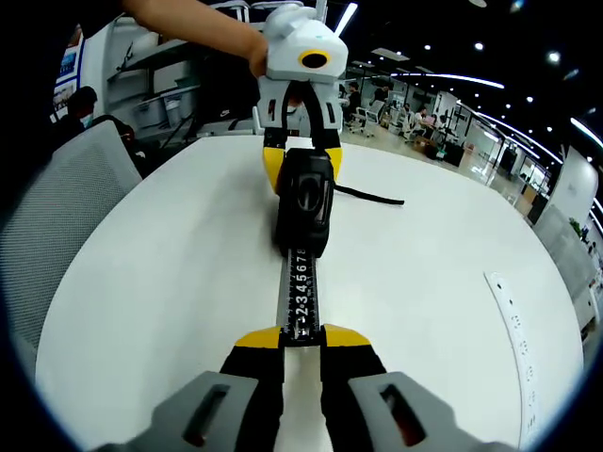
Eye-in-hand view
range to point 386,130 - 4686mm.
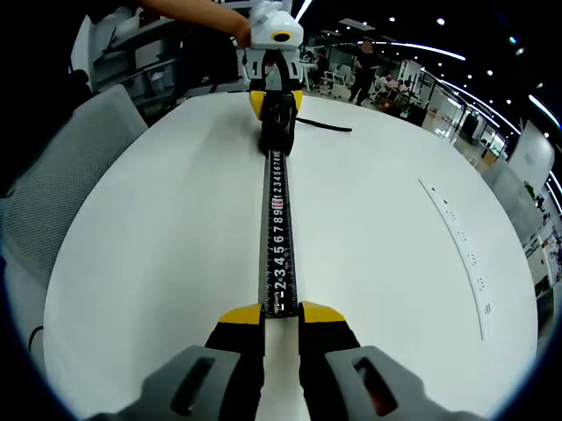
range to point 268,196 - 187mm.
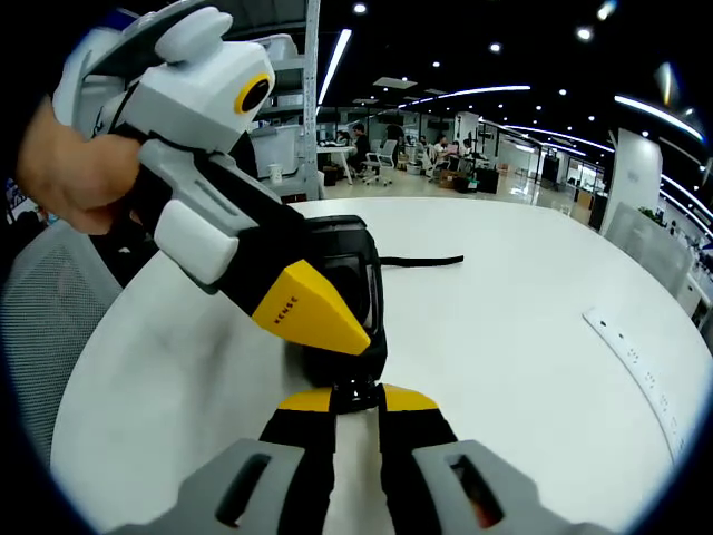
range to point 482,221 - 409mm.
